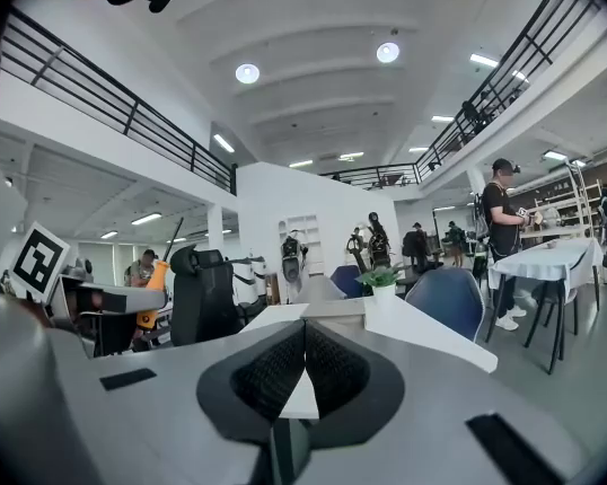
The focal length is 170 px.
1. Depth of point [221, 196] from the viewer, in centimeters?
Close to 366.6 centimeters.
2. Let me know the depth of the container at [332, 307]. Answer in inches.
The depth is 25.9 inches.
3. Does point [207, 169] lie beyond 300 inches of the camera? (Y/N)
N.
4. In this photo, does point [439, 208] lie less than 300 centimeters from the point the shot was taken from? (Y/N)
N.
